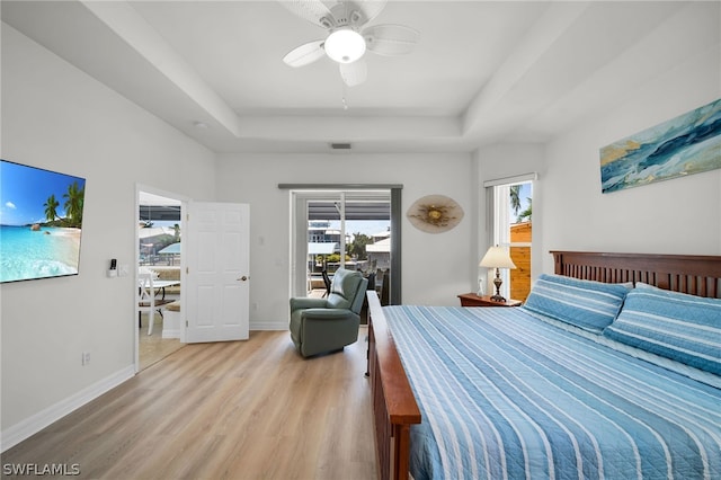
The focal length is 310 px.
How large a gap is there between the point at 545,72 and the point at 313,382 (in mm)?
3301

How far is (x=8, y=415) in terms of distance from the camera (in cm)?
196

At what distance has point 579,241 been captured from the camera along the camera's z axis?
10.9ft

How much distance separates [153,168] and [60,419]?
2372mm

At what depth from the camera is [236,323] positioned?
4172mm

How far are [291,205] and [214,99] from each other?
1860 mm

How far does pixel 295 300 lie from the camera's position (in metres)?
4.01

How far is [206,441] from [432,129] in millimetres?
3902

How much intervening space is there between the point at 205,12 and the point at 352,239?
346 centimetres

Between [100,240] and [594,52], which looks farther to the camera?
[100,240]

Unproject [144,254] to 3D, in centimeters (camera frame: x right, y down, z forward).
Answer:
(-489, 32, 698)

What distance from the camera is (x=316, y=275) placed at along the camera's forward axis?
5.32 meters

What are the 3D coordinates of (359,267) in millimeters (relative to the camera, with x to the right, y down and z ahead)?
(-10, 466, 5203)

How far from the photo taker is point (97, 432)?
2.13 meters

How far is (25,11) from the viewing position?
183 cm

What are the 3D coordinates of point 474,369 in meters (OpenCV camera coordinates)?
(0.59, 0.67, 1.59)

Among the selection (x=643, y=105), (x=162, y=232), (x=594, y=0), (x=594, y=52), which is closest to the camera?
(x=594, y=0)

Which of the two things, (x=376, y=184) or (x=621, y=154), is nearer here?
(x=621, y=154)

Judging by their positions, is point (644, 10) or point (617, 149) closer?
point (644, 10)

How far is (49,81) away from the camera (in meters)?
2.22

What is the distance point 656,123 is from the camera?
2439mm

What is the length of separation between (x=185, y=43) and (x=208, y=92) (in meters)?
0.72

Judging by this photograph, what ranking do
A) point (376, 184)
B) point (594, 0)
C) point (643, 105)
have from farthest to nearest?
point (376, 184) > point (643, 105) > point (594, 0)
